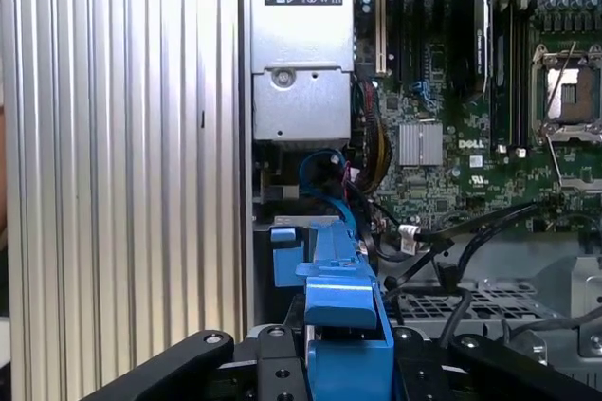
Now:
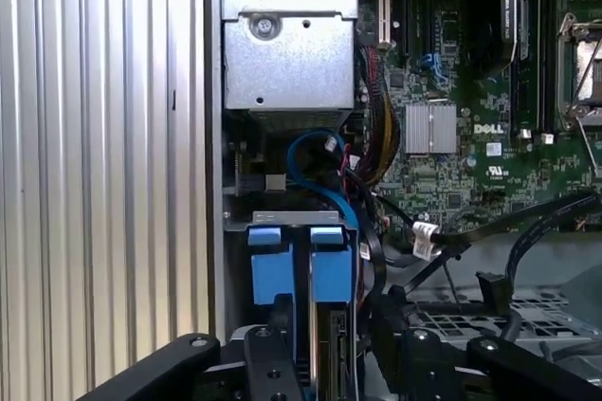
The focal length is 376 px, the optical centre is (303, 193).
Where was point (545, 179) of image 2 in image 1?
[521, 187]
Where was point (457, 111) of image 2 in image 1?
[443, 129]
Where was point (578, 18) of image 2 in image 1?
[549, 49]
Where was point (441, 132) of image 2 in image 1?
[429, 147]
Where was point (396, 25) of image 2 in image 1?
[391, 57]
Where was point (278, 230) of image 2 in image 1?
[293, 230]
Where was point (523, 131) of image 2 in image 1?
[499, 146]
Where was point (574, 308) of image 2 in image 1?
[541, 296]
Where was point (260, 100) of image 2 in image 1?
[280, 132]
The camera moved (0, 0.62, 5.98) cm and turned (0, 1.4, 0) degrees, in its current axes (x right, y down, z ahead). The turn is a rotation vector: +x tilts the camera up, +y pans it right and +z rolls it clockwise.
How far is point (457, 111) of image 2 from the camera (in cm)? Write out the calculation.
Match in image 1: (443, 129)
Lens distortion: small
Without the rotation = (443, 129) rotated by (0, -1.4, 0) degrees = (433, 130)
Parallax in x = 433 - 457 = -24 px
Pixels from centre = 433 - 303 = 130 px
Depth = (focal length * move right - pixels from centre * move ahead) / parallax = (376 * 0 - 130 * 5.98) / (-24) = (0 - 777.4) / (-24) = -777.4 / (-24) = 32.4 cm
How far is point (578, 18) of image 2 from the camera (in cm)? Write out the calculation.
Match in image 1: (549, 49)
Lens distortion: small
Without the rotation = (549, 49) rotated by (0, -1.4, 0) degrees = (536, 51)
Parallax in x = 536 - 578 = -42 px
Pixels from centre = 536 - 303 = 233 px
Depth = (focal length * move right - pixels from centre * move ahead) / parallax = (376 * 0 - 233 * 5.98) / (-42) = (0 - 1393.34) / (-42) = -1393.34 / (-42) = 33.2 cm
